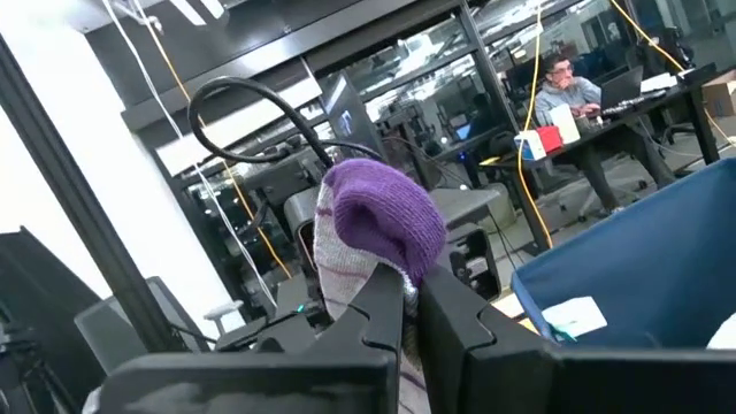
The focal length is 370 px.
depth difference (the point at <117, 361> farther than the point at <125, 294>): 4.6 ft.
the point at <561, 174>–the point at <622, 84> distance: 3.0 ft.
the point at <561, 174> distance from lens: 10.6 ft.
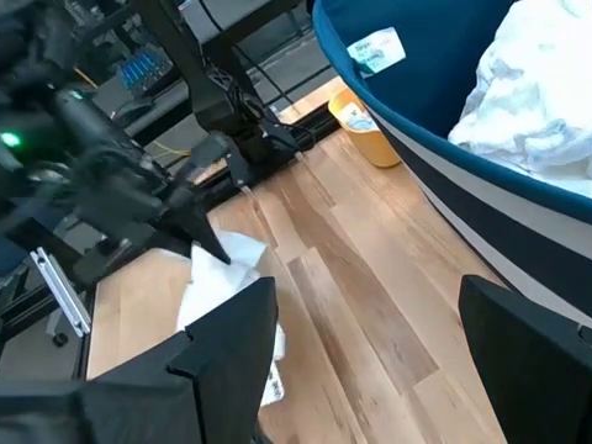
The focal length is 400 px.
depth difference (the point at <279, 218> farther than the point at <283, 382>): 0.6 ft.
the point at <283, 382>–the point at <501, 296> distance: 1.2 ft.
the point at <369, 397> distance from lens: 1.2 ft.
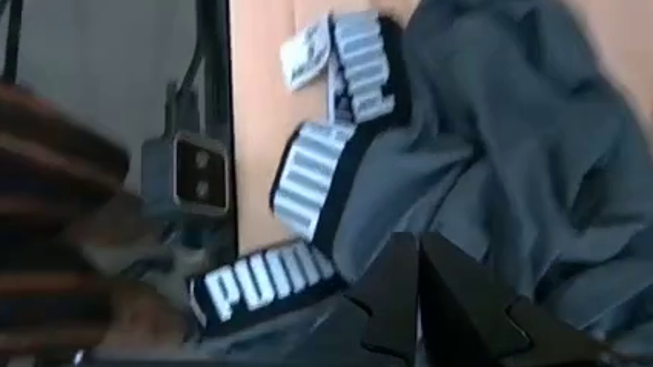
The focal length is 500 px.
the point at <461, 278>–the point at <229, 79> distance: 1.0 ft.
the point at <274, 11> distance from lens: 1.1 ft.
